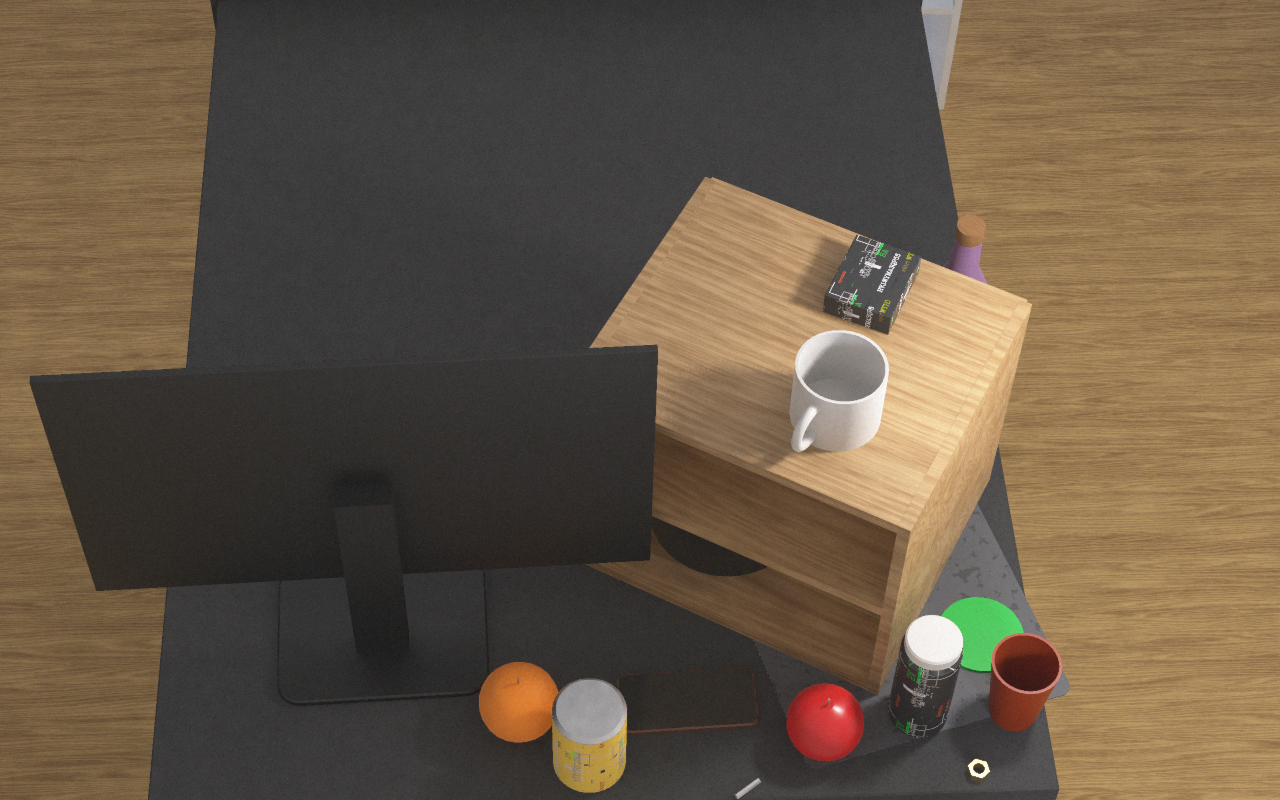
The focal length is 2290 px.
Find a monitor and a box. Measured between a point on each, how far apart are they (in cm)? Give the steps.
Monitor: at (361, 494), depth ≈ 218.9 cm
Box: at (871, 284), depth ≈ 228.5 cm
Difference in the image plane ≈ 53.8 cm
Depth difference = 228.5 - 218.9 = 9.6 cm
Straight-line distance = √(difference in the image plane² + depth difference²) = √(53.8² + 9.6²) = 54.6 cm
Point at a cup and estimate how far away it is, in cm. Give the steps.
Pixel: (1022, 679)
Opposite edges: (1022, 729), (1028, 633)
Size in pixels = √((1028 - 1022)² + (729 - 633)²) = 96 px
True size ≈ 10.0 cm
Depth = focal length · true size / size in pixels = 2290 · 10.0 / 96 = 238.5 cm
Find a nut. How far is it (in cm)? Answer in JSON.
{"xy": [978, 765], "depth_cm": 233.4}
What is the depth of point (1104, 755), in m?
3.335
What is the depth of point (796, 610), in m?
2.431
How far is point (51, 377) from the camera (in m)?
2.037
